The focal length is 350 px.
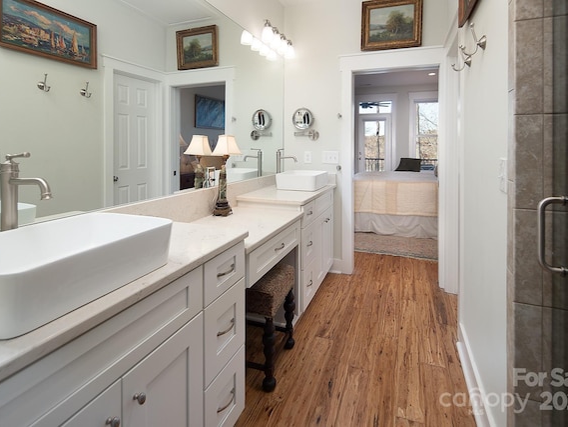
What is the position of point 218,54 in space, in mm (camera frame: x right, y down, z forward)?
(-422, -1021, 2269)

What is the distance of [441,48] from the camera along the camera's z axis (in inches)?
115

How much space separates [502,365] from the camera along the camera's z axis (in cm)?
122

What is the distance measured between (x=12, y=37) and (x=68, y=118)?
0.28 metres

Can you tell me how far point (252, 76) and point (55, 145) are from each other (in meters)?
1.87

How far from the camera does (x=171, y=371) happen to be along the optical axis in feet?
3.33

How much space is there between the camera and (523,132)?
1.01 metres

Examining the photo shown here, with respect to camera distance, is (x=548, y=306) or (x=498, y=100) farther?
(x=498, y=100)

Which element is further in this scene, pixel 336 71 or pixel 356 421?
pixel 336 71

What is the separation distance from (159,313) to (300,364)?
4.18ft

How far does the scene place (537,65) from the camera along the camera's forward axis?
99cm

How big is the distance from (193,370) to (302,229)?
1371 mm

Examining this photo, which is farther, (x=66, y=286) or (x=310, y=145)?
(x=310, y=145)

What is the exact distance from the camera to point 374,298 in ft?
9.57

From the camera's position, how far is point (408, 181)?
473 cm

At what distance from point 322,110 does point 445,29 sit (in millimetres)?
1220

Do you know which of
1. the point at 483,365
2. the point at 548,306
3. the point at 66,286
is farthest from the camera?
the point at 483,365

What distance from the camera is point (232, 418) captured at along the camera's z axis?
1403 millimetres

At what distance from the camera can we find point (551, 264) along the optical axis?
3.32ft

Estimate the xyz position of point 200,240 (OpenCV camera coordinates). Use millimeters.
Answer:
(-308, 99, 1303)

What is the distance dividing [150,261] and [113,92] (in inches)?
34.4

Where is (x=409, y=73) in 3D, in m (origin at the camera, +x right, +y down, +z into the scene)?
(2.58, -2.86, 7.08)

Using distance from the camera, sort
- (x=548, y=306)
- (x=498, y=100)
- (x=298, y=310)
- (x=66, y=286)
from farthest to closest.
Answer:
(x=298, y=310) > (x=498, y=100) > (x=548, y=306) > (x=66, y=286)
